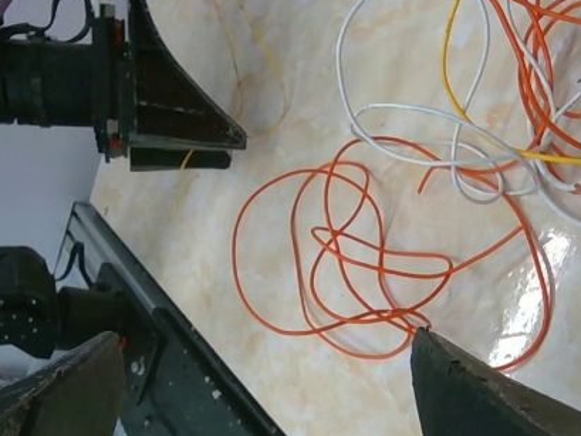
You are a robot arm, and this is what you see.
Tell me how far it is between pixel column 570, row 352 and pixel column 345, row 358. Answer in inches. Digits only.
4.9
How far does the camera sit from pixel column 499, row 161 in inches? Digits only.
10.1
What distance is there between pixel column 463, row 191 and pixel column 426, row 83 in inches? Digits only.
2.7
